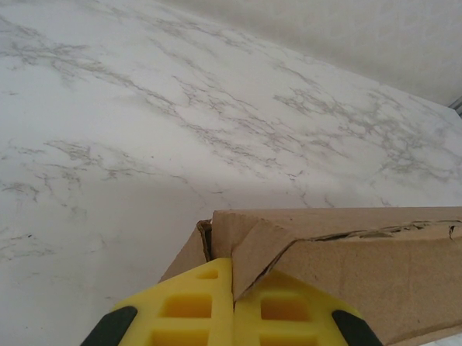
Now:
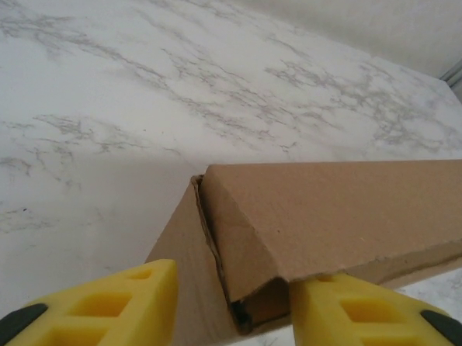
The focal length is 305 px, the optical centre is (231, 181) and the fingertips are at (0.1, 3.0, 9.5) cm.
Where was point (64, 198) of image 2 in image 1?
[69, 225]
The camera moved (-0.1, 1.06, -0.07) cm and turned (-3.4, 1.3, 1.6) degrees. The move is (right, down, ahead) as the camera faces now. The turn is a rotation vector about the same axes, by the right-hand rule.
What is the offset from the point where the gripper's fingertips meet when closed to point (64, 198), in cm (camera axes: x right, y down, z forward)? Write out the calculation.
Same point in image 1: (69, 225)
Lens distortion: small
With the camera's turn undone = (69, 225) rotated by (3.4, -1.3, -1.6) degrees = (62, 212)
Disparity in y = 212 − 198 = 14 px
Pixels from centre = 212 − 181 = 31 px
Depth = (focal length × move down − pixels from centre × move ahead) ÷ disparity = (305 × 1.06 − 31 × (-0.07)) ÷ 14 = (323.3 − (-2.17)) ÷ 14 = 325.47 ÷ 14 = 23.2 cm
Right of the camera = (x − centre x) × depth ÷ focal length = (64 − 231) × 23.2 ÷ 305 = -12.7 cm
Down from the camera = (y − centre y) × depth ÷ focal length = (198 − 181) × 23.2 ÷ 305 = 1.3 cm
Offset = (right, down, depth) − fingertips = (-12.7, 1.3, 23.2) − (0.1, 3.0, 9.5) = (-12.8, -1.7, 13.7) cm
Between the fingers? no
